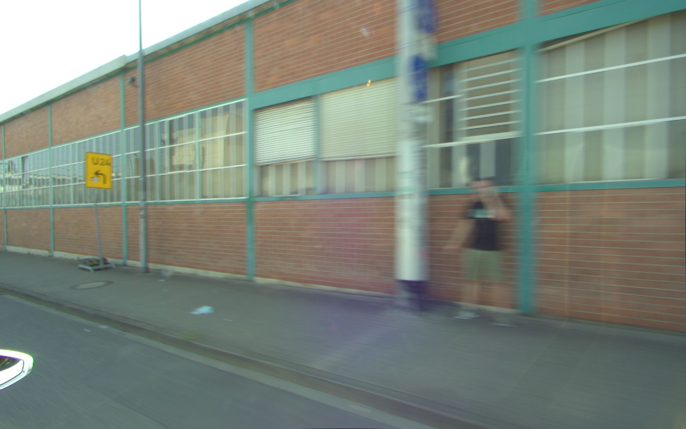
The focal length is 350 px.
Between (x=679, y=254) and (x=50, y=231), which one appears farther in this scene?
(x=50, y=231)

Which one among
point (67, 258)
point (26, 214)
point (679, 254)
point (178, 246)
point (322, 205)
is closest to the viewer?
point (679, 254)

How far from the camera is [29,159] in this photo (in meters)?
13.5

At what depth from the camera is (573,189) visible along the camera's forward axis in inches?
164

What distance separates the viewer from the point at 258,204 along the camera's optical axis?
699cm

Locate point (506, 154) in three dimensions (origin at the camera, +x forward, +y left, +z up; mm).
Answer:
(5346, -2487, 965)

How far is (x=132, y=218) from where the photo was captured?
9600 mm

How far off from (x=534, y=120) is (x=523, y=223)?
1243mm

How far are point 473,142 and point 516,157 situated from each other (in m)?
0.77

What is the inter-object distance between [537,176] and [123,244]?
33.8ft

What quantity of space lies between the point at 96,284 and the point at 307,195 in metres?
5.11

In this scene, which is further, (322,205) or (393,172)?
(322,205)

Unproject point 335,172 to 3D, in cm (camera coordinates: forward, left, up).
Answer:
(633, 14, 83)

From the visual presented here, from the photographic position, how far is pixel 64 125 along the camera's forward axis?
11.9 metres

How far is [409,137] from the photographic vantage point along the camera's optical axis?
4645 mm

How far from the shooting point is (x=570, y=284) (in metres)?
4.21

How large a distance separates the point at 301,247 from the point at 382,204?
1796mm

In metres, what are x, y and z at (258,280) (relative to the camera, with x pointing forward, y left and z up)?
(7.01, 1.70, -1.15)

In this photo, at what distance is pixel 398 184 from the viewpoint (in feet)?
18.7

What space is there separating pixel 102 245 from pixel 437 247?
9.71 meters

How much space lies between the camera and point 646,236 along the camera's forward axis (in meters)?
3.83

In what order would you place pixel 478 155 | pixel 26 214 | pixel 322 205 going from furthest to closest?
pixel 26 214 → pixel 322 205 → pixel 478 155
